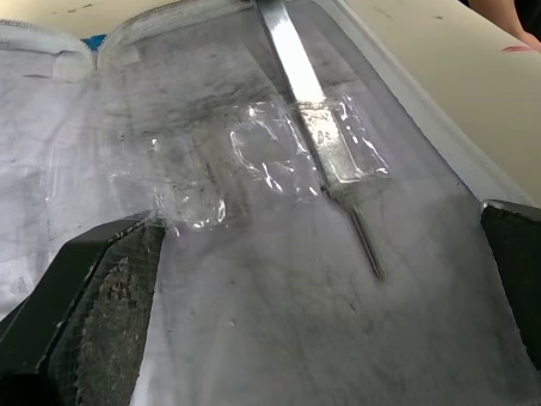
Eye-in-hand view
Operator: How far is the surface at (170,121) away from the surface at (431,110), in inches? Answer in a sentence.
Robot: The distance separating the surface at (170,121) and the surface at (431,110) is roughly 2.7 in.
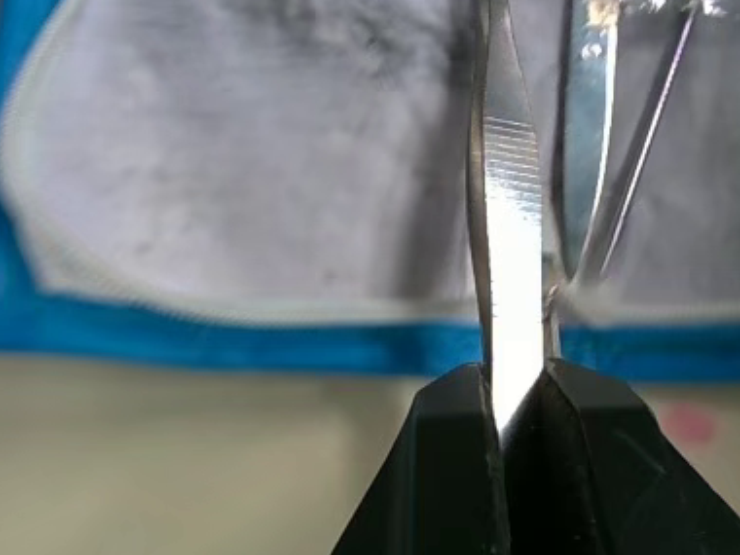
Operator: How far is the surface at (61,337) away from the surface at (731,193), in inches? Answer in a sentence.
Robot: The distance separating the surface at (61,337) and the surface at (731,193) is roughly 4.2 in.
